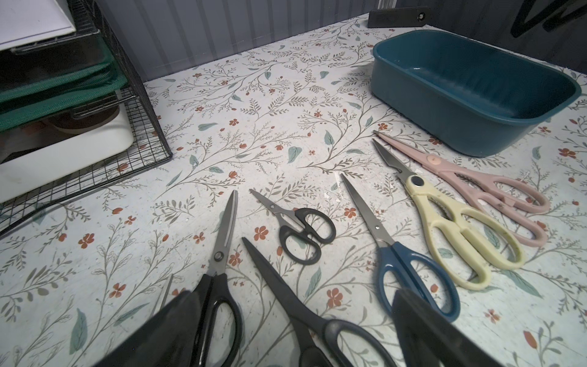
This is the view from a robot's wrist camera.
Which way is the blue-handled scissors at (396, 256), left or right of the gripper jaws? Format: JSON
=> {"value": "right"}
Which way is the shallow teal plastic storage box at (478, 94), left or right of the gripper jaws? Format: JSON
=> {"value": "right"}
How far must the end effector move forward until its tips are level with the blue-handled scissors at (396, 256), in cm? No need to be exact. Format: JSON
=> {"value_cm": 9}
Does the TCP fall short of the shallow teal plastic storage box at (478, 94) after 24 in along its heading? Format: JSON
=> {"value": false}
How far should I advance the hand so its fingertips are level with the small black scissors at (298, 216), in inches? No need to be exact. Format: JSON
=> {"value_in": 5}
